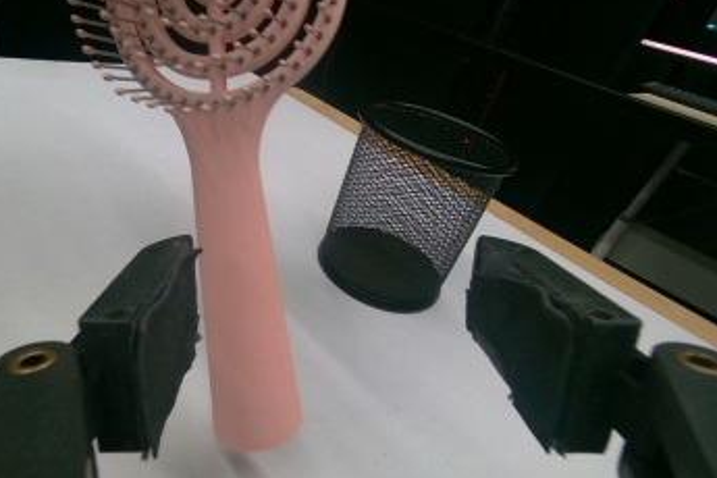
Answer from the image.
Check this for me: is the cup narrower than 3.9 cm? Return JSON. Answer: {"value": false}
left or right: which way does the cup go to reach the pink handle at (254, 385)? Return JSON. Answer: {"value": "left"}
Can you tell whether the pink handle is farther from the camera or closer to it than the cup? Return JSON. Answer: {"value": "closer"}
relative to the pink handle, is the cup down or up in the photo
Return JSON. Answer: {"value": "up"}
